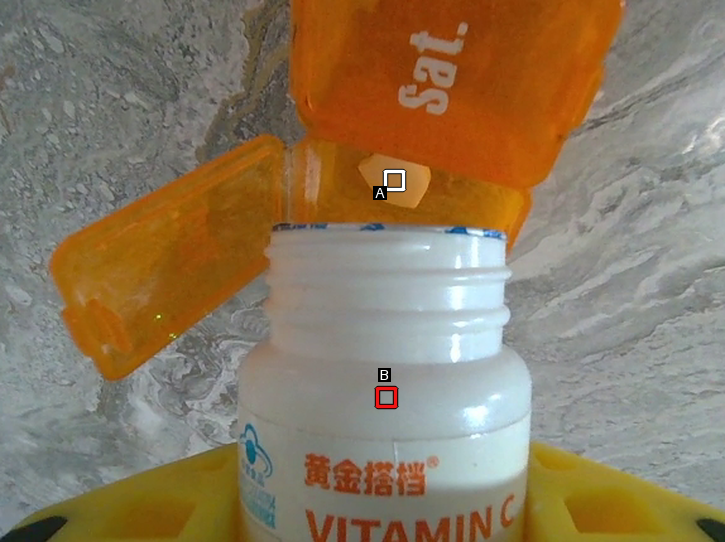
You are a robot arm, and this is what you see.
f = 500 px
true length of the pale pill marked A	1.0 cm.
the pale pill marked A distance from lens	7.6 cm.
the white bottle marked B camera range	6.1 cm.
